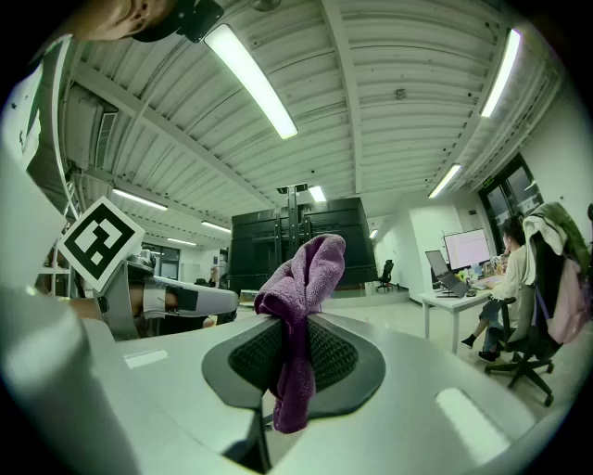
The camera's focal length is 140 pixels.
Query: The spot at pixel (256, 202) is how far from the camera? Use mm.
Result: ~3025 millimeters.
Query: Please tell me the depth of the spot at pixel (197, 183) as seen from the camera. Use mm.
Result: ~2321 millimeters.
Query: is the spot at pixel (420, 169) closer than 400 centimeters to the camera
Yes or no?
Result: Yes.
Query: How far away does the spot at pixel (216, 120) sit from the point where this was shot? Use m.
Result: ~1.272 meters.
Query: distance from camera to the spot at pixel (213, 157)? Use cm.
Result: ~177.6 centimeters.
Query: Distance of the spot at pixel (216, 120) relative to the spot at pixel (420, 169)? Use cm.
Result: ~366.1 centimeters.
